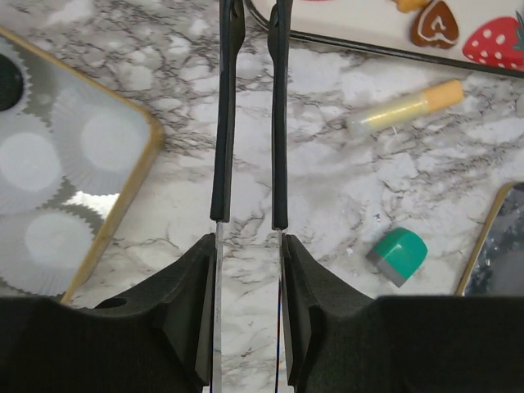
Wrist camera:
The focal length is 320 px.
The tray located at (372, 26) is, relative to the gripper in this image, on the right.
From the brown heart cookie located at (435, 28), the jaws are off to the left as seen in the photo.
